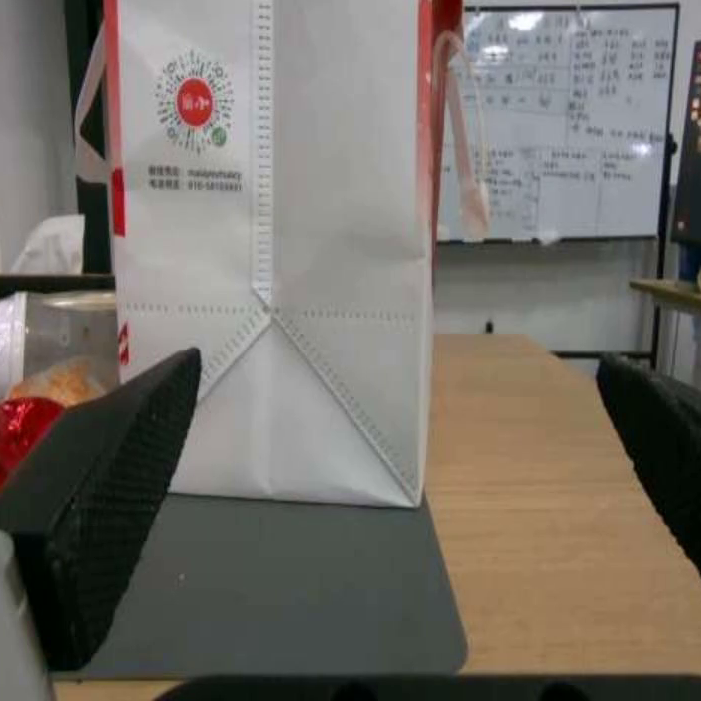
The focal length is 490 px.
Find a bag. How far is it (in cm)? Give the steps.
Position in the image: (276, 110)
Endpoints: (112, 222), (433, 245)
Size in pixels = √((433 - 112)² + (245 - 222)²) = 322 px
Real size ≈ 19.9 cm
Distance from the camera = focal length · real size / size in pixels = 490 · 19.9 / 322 = 30.3 cm
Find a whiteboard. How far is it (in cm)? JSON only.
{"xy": [572, 80], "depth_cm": 244.0}
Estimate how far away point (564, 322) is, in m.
2.96
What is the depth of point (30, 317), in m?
0.41
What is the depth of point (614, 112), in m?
2.47
